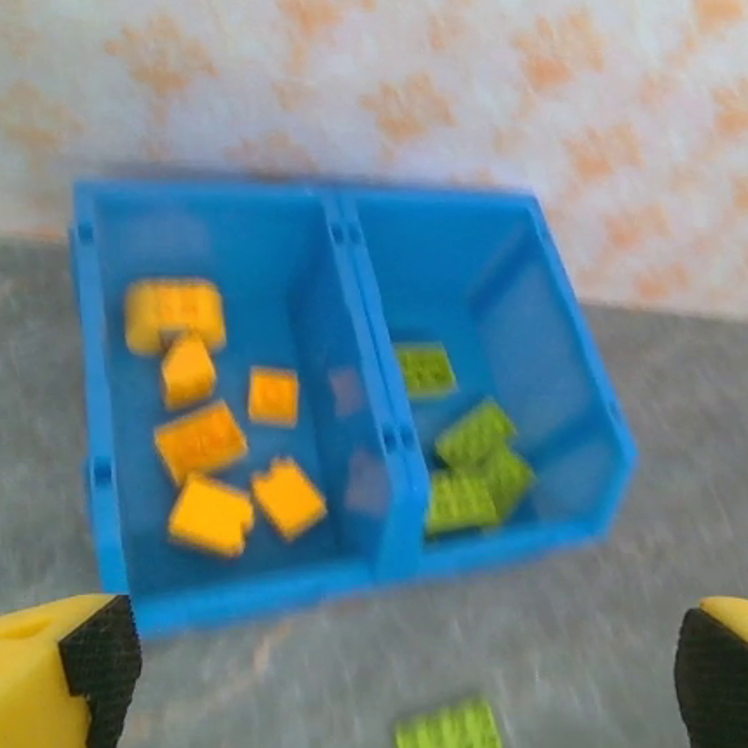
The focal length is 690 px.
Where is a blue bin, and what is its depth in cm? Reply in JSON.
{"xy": [331, 272], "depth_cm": 41.8}
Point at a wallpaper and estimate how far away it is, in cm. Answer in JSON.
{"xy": [733, 127], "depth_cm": 45.5}
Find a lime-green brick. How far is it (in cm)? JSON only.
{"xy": [444, 745], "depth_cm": 40.4}
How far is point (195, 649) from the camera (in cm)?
39.1
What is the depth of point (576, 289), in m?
0.61
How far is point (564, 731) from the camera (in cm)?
44.0
